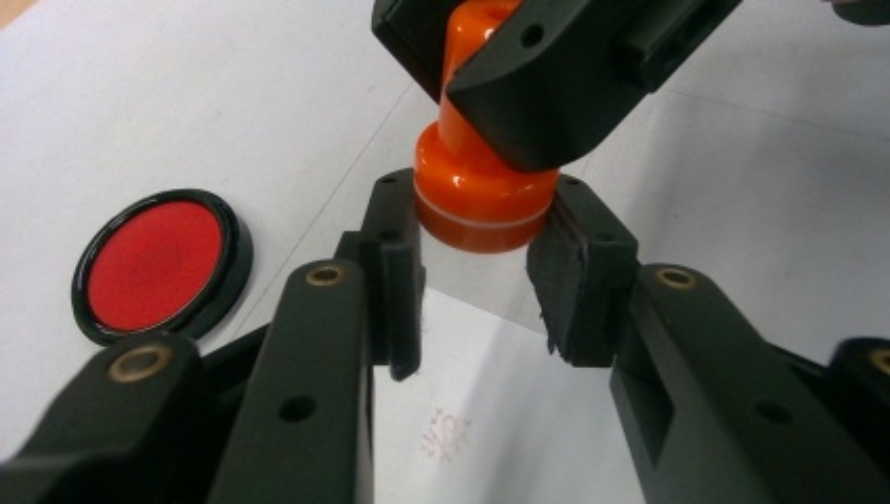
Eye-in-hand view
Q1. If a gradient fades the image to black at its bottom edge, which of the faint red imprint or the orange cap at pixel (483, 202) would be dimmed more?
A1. the faint red imprint

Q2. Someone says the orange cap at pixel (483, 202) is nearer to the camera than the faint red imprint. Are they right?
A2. yes

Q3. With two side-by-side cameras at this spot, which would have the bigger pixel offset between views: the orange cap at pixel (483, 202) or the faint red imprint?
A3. the orange cap

